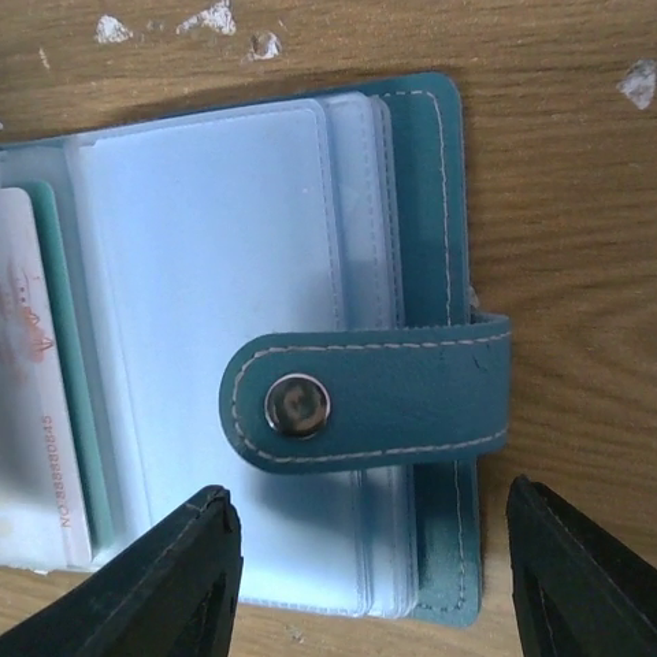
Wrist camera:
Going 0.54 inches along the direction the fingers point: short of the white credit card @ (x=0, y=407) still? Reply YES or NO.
YES.
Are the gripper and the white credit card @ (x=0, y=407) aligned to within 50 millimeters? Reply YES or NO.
NO.
